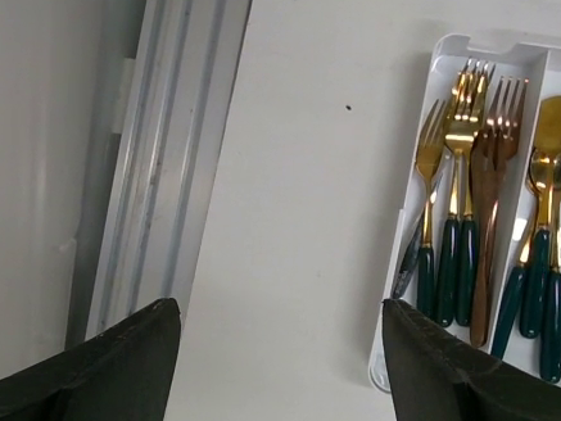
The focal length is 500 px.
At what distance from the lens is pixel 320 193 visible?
0.411m

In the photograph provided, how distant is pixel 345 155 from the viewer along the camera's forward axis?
410 millimetres

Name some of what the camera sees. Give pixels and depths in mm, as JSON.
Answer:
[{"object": "forks", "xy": [466, 198], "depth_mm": 385}, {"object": "spoons", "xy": [548, 198], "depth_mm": 371}]

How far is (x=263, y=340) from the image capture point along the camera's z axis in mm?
409

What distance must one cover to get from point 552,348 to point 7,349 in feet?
1.416

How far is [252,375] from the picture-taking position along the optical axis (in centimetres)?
40.8

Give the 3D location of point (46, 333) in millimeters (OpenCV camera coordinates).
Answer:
(-218, 115, 465)

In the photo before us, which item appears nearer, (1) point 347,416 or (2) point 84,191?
(1) point 347,416

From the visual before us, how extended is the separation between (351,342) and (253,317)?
3.25 inches

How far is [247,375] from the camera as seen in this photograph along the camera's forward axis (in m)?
0.409

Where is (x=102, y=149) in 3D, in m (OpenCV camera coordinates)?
(-0.171, -0.058, 0.494)

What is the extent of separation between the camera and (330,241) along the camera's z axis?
16.00 inches

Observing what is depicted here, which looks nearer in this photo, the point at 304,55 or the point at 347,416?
the point at 347,416

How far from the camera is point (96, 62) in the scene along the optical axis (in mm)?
491

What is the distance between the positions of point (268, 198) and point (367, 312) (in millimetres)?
123

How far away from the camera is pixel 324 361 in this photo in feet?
1.309

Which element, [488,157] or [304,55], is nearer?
[488,157]

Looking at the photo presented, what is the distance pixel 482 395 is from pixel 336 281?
333 millimetres
